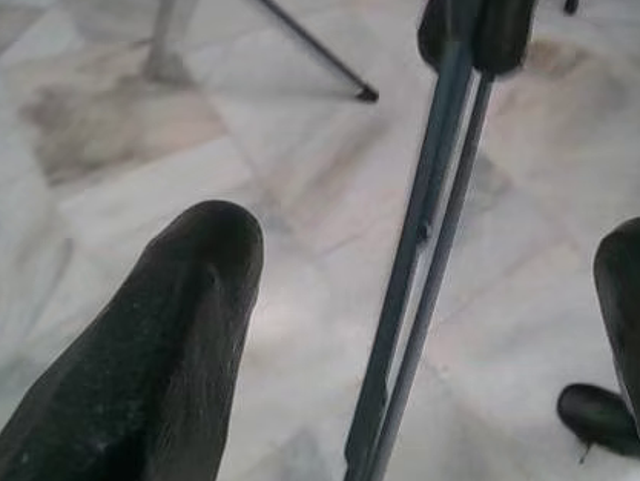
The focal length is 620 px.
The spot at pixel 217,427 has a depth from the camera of 3.1 inches.
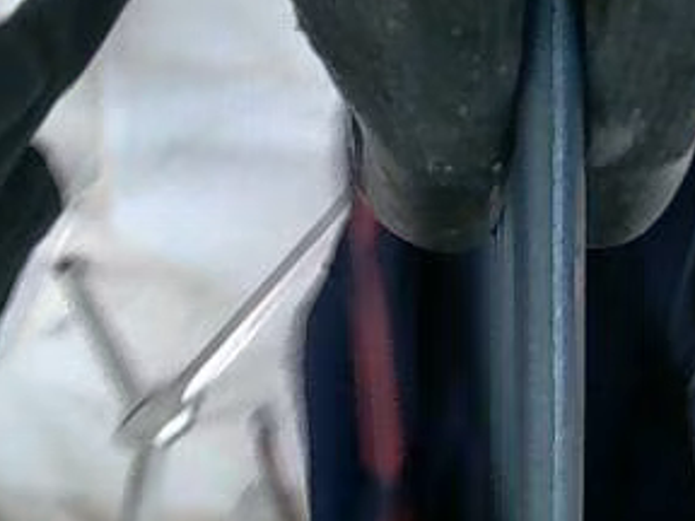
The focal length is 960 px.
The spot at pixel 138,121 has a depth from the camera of 40.7 inches.
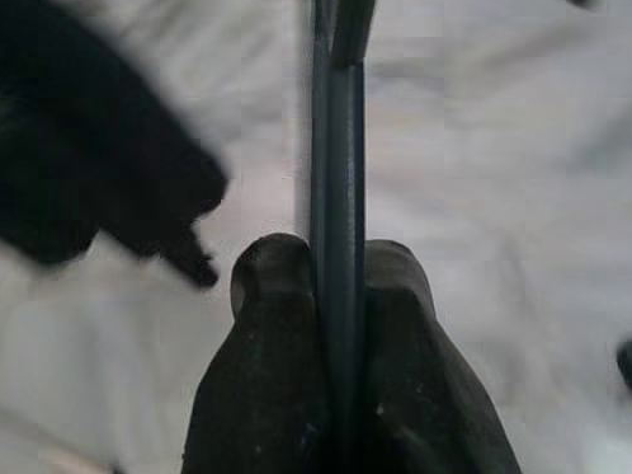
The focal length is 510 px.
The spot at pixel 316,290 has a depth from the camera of 3.0 inches.
